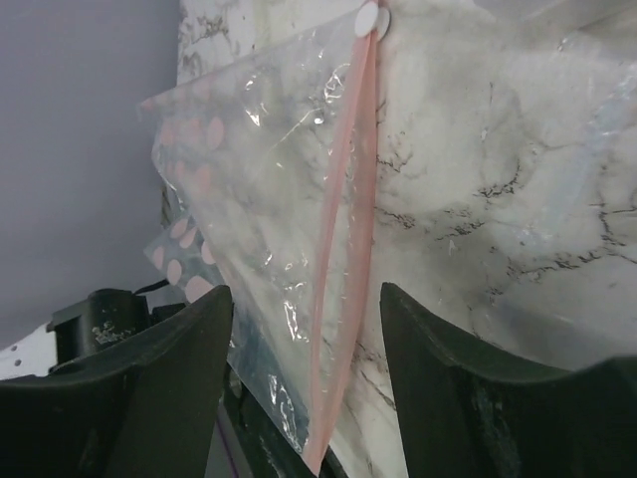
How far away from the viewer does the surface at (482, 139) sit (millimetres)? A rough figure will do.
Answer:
Approximately 146mm
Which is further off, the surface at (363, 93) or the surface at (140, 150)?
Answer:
The surface at (140, 150)
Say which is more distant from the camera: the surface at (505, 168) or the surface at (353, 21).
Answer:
The surface at (353, 21)
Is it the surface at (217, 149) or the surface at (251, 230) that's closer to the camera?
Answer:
The surface at (251, 230)
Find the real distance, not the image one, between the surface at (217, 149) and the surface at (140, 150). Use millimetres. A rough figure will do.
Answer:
Approximately 255mm
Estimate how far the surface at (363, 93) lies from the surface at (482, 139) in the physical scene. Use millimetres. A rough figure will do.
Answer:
Approximately 74mm
